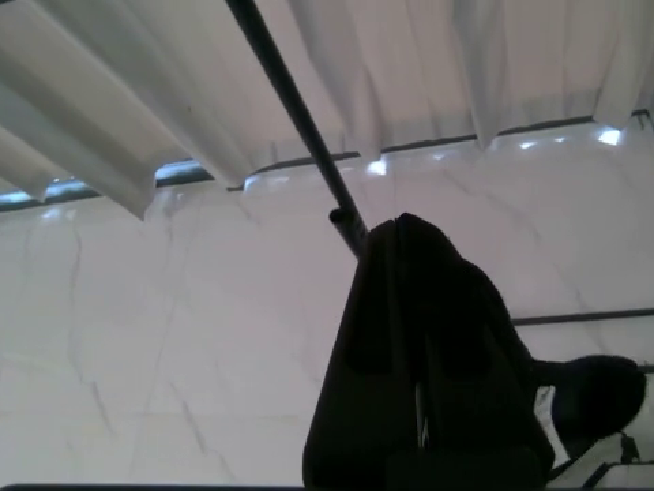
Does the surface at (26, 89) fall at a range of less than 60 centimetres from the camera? no
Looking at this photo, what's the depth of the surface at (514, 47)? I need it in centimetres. around 121.5 centimetres
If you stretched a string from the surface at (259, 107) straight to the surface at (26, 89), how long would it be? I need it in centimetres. around 69.2 centimetres
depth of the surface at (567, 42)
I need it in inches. around 46.5 inches
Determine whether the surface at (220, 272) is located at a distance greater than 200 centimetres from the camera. no
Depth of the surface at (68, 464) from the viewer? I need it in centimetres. around 143.7 centimetres
